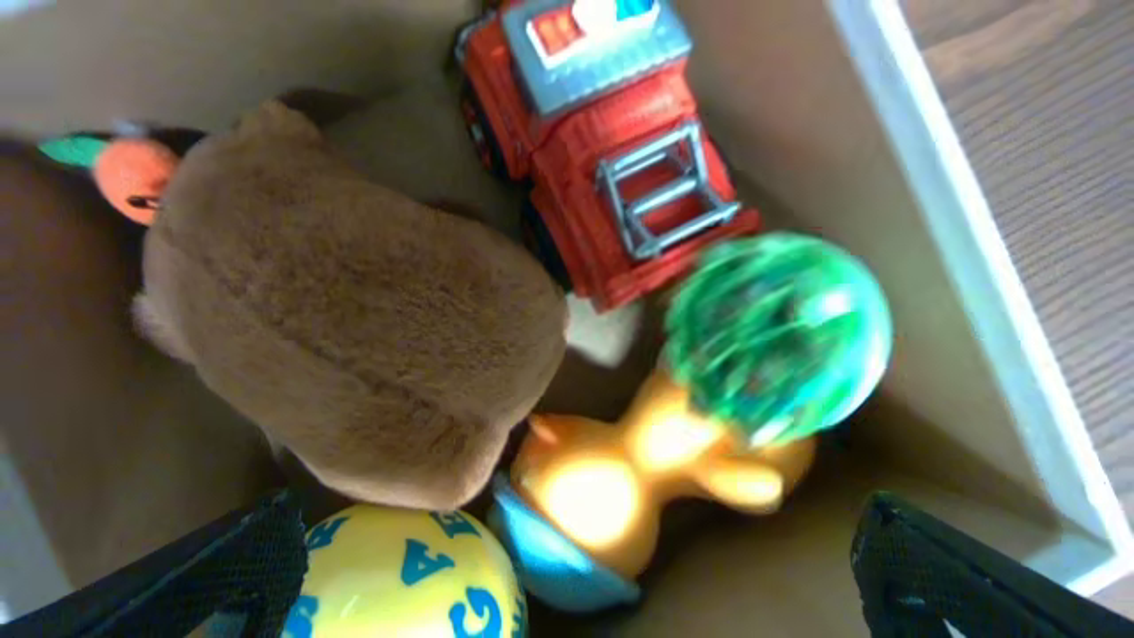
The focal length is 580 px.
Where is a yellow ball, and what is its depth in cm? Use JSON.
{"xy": [410, 576], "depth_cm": 12.4}
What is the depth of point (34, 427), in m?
0.113
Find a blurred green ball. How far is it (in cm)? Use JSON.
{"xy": [780, 337], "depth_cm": 12.9}
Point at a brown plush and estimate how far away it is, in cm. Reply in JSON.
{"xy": [357, 337], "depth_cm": 11.5}
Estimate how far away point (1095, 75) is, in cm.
22.2
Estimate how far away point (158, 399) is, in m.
0.151
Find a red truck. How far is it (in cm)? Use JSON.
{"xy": [612, 149], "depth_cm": 13.9}
